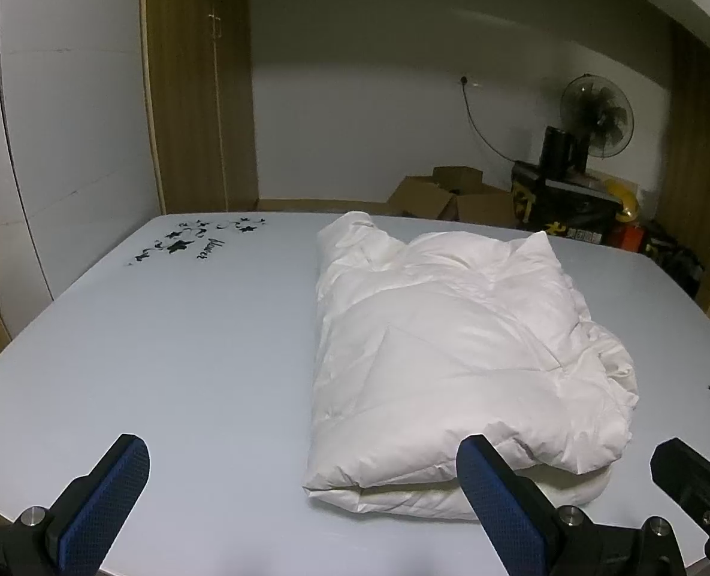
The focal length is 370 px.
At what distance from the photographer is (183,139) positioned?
3.330ft

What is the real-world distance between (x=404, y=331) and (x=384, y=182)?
1.84m

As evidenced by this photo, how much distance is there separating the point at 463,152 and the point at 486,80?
0.46 metres

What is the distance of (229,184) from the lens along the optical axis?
1505 millimetres

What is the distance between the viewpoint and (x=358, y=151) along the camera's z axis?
1.95m

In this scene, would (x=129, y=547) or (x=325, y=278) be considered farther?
(x=325, y=278)

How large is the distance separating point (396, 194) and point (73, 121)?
1388 mm

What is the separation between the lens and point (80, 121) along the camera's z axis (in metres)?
0.53

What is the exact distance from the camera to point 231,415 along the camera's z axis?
0.31 metres

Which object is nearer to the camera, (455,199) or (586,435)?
(586,435)

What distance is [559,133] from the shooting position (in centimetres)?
154.5

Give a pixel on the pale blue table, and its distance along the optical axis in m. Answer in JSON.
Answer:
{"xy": [166, 359], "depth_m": 0.367}

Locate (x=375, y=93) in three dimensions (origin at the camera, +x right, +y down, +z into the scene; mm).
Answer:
(140, -1052, 1803)

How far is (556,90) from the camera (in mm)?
1739

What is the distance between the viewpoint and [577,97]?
59.14 inches

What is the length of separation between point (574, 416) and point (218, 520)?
0.27 m

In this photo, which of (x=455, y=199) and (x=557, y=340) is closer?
(x=557, y=340)

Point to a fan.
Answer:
(597,113)

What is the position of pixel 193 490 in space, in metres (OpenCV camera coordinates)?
(-0.122, 0.155, 0.234)

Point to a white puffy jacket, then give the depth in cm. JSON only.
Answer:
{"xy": [453, 346], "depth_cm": 27.0}
